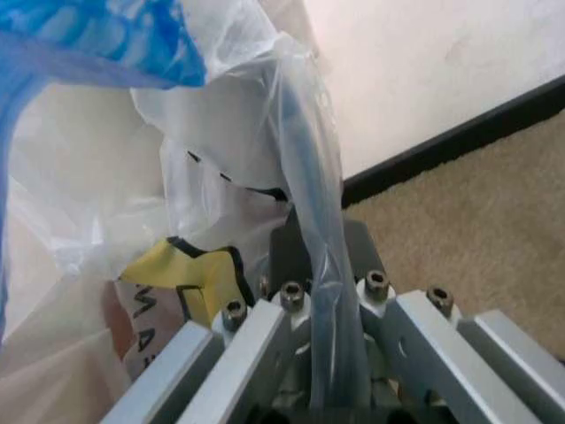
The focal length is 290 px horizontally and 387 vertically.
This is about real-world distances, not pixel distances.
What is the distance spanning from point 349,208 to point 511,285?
0.823 feet

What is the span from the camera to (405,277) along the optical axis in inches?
17.23

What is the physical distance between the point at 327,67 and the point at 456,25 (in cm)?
16.8

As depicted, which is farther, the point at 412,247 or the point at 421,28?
the point at 412,247

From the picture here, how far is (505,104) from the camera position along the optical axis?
44.3 centimetres

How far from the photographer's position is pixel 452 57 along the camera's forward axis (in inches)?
15.55

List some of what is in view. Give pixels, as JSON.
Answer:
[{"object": "film", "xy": [309, 220]}]

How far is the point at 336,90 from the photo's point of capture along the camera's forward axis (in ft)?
1.340

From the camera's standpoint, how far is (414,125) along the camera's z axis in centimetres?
45.2

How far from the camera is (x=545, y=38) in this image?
15.37 inches

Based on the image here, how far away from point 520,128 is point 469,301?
0.795 ft

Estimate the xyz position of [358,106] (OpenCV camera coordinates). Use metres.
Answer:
(0.112, -0.117, 0.426)

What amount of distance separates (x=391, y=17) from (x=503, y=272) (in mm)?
291

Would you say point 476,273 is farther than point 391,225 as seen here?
No

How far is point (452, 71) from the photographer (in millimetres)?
405

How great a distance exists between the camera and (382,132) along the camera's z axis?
0.456 metres

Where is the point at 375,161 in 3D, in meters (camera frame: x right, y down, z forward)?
(0.158, -0.064, 0.489)

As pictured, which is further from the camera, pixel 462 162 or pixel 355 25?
pixel 462 162
